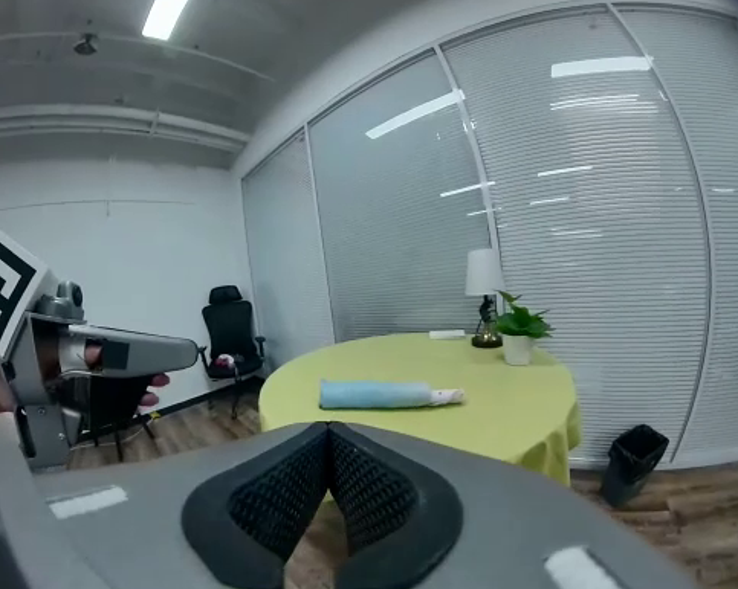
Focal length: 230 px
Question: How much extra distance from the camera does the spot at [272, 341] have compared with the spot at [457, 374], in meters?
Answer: ~1.49 m

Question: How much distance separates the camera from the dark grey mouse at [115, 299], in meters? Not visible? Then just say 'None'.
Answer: None

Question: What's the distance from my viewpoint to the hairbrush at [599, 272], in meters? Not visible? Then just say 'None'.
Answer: None

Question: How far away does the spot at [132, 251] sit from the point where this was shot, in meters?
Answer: ~1.44 m

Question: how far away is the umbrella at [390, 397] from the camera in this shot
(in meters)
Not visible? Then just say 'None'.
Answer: ~0.49 m

